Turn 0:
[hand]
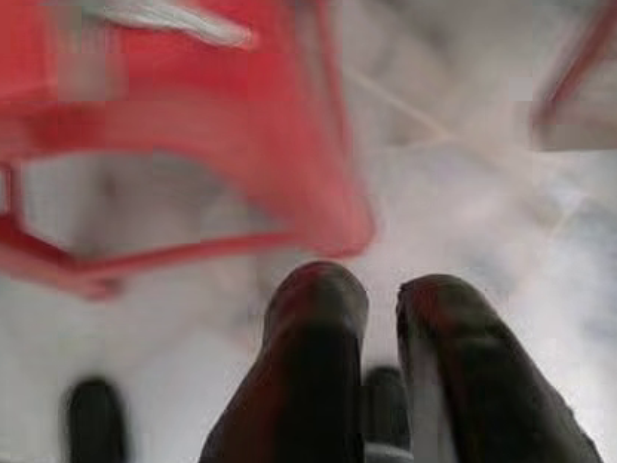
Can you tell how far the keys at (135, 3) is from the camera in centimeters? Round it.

21 cm.

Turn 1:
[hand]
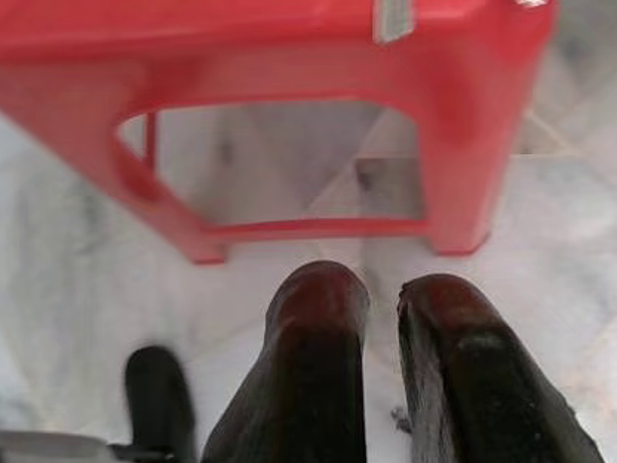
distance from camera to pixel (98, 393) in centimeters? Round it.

65 cm.

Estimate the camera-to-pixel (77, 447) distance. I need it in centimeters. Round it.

44 cm.

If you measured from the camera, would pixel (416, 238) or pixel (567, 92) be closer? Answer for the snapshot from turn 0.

Pixel (567, 92).

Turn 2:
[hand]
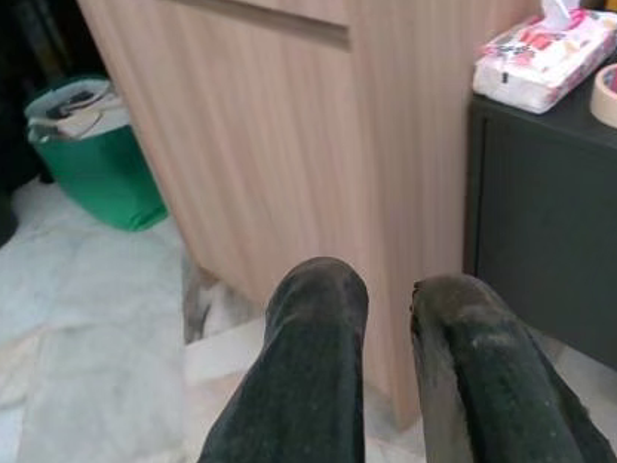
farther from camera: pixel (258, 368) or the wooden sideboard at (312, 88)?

The wooden sideboard at (312, 88).

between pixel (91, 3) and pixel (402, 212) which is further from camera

Pixel (91, 3).

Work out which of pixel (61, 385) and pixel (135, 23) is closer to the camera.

Pixel (135, 23).

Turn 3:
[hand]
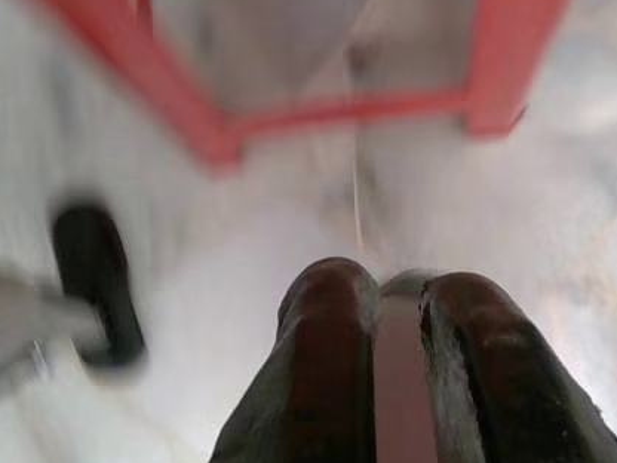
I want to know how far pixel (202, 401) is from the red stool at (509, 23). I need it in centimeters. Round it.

45 cm.

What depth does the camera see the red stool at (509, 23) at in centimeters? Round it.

34 cm.

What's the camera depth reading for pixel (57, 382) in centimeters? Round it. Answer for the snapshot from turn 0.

65 cm.

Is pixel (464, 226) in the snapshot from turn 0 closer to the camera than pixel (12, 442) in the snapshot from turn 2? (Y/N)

Y.

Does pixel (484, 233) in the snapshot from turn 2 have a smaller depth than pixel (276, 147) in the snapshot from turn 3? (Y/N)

N.

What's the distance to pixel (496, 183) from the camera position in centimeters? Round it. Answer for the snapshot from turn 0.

61 cm.

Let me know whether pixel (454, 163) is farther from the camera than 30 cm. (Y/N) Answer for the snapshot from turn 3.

Y.

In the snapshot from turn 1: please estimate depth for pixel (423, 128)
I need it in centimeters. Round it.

29 cm.

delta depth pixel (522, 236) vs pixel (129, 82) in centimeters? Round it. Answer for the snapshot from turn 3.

18 cm.

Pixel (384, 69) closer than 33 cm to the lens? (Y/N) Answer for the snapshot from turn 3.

N.

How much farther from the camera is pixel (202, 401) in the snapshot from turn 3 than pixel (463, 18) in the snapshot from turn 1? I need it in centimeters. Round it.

39 cm.

